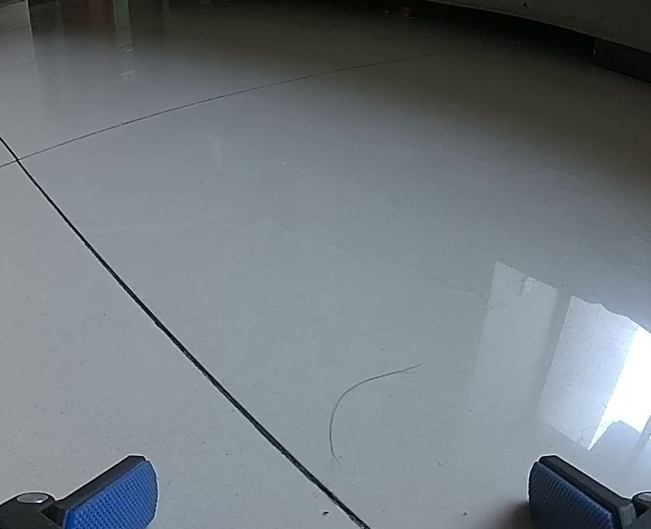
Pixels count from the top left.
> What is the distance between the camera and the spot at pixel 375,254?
The estimated depth of the spot at pixel 375,254 from the camera is 26.7 cm.
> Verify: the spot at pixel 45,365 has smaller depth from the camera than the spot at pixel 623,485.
Nope
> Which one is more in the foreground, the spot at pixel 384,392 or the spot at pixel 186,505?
In the comparison between the spot at pixel 384,392 and the spot at pixel 186,505, the closer to the camera is the spot at pixel 186,505.
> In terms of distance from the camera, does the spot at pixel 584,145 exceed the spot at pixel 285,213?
Yep
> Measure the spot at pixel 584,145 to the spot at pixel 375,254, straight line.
The actual distance between the spot at pixel 584,145 and the spot at pixel 375,254 is close to 24.1 cm.
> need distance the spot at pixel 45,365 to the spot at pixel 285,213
The spot at pixel 285,213 lies at a distance from the spot at pixel 45,365 of about 14.9 cm.
